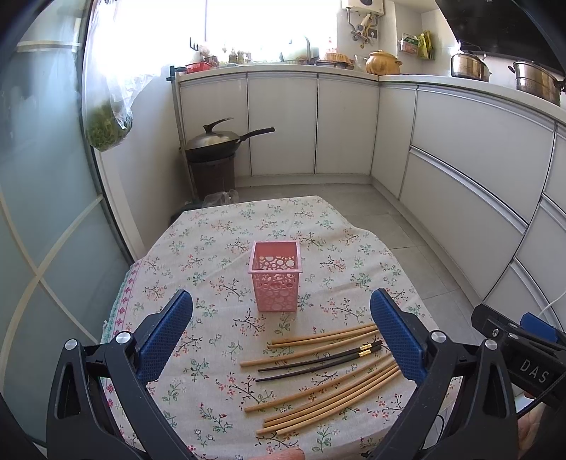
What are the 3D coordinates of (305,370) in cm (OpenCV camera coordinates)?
(3.3, 20.1, 26.8)

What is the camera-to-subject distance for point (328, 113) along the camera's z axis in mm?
1142

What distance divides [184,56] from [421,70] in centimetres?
171.3

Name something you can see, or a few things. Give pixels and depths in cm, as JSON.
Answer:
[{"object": "pink holder", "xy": [275, 280], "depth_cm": 31.2}]

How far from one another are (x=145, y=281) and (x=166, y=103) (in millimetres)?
920

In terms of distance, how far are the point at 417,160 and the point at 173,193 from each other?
48.53 inches

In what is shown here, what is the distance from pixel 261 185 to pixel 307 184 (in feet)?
1.000

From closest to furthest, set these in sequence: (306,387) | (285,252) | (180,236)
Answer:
(306,387) → (285,252) → (180,236)

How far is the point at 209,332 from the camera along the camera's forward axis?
32.0 centimetres

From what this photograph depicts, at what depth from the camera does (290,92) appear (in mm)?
1058

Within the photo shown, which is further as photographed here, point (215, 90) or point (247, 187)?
point (247, 187)

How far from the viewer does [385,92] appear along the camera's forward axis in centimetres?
99.8

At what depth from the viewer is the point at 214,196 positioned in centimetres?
89.8

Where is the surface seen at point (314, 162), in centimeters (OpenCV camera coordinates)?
(19.9, -43.8, 133.1)

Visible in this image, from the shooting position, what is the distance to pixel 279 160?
1.304 meters

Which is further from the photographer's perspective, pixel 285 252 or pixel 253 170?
pixel 253 170

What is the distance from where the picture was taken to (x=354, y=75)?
1.001 m

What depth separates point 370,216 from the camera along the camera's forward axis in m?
1.114
